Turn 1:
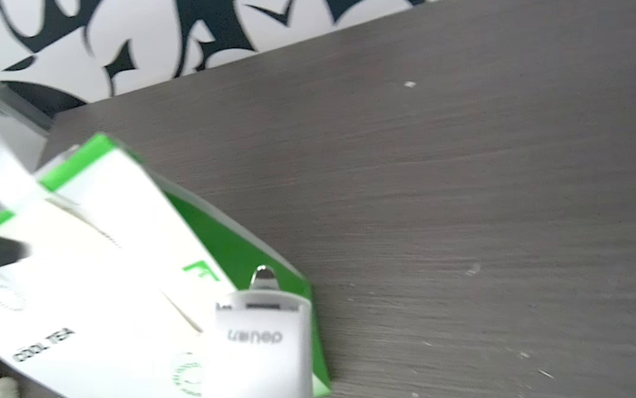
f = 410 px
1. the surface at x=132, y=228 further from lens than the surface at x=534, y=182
No.
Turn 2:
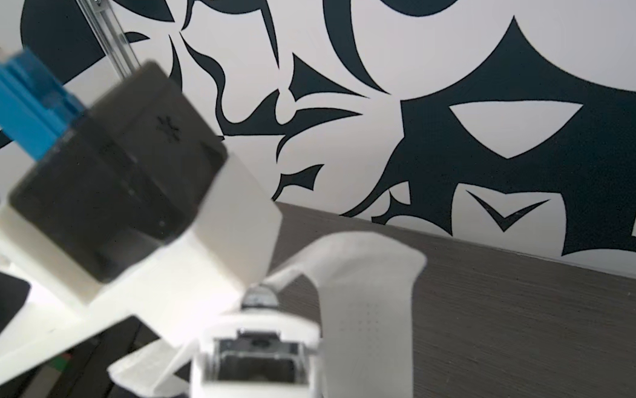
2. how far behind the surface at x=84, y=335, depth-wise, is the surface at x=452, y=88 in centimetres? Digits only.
38.5
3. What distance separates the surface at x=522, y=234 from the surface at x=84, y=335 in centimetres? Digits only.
52.6
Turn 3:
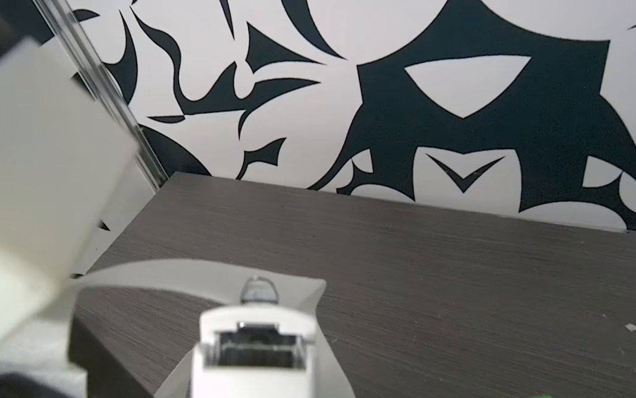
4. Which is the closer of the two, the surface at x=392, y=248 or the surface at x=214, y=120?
surface at x=392, y=248
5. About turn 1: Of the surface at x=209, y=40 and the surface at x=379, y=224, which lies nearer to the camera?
surface at x=379, y=224
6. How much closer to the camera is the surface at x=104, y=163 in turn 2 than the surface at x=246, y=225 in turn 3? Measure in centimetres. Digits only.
57.1
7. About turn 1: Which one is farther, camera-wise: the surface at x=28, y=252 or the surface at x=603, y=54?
surface at x=603, y=54
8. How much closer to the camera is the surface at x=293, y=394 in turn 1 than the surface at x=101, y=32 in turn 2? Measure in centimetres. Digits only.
59.4
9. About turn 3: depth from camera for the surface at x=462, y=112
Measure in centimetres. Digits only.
48.1
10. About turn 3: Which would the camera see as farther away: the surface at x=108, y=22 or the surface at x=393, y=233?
surface at x=108, y=22
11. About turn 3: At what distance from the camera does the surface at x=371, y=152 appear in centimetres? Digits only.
57.0
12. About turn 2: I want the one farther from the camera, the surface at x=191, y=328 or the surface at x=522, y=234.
surface at x=522, y=234
